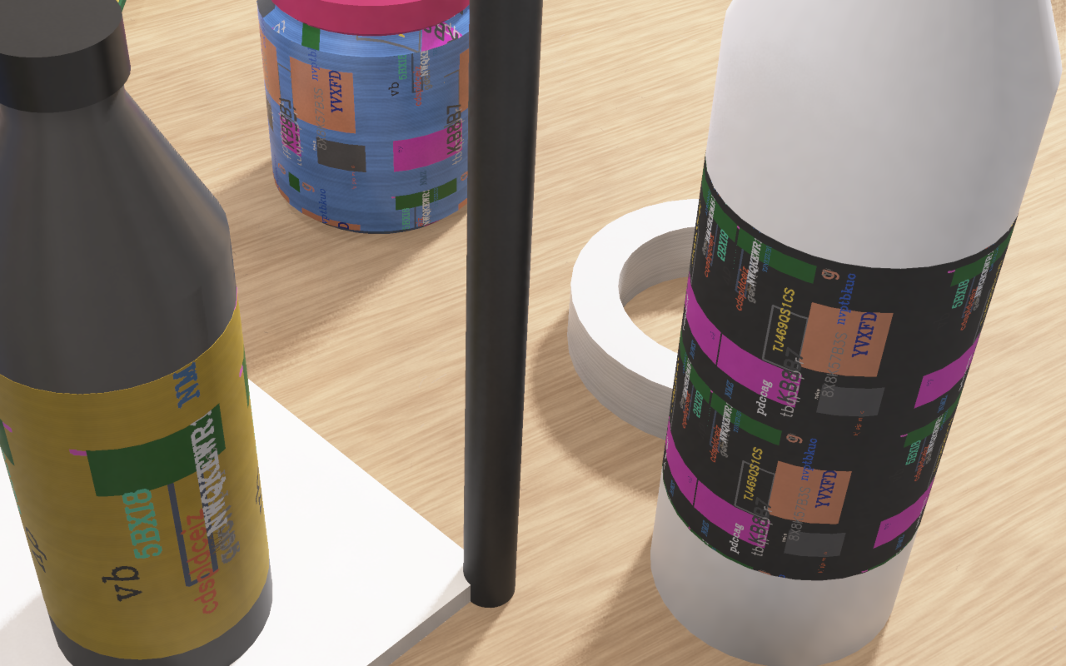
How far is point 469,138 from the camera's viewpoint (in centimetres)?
34.2

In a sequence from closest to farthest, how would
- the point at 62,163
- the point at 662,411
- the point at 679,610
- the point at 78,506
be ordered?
1. the point at 62,163
2. the point at 78,506
3. the point at 679,610
4. the point at 662,411

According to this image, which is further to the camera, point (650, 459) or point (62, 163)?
point (650, 459)

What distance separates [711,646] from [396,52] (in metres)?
0.23

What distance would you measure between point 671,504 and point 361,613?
3.73 inches

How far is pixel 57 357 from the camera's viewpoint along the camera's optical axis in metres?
0.33

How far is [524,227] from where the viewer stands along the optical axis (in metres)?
0.35

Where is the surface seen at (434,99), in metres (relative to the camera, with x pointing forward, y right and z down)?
(0.541, -0.036, -0.084)

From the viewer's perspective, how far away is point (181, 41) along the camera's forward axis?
68.0cm

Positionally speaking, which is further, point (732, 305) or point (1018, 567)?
point (1018, 567)

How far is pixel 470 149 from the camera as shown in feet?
1.12

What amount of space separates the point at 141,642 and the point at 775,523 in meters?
0.17

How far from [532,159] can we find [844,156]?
0.07 metres

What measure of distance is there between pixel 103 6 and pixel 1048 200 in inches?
16.76

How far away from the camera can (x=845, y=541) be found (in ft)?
1.31

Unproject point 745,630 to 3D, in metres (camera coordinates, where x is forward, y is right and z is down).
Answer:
(0.429, 0.061, 0.085)

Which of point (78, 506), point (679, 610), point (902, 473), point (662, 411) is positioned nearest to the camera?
point (78, 506)

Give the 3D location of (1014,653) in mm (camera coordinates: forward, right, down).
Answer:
(443, 142, 95)

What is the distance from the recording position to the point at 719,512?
1.333 feet

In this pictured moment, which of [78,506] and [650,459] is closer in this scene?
[78,506]

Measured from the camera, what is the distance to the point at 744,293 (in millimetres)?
358

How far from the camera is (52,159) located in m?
0.31

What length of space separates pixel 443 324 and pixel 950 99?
26.5 centimetres
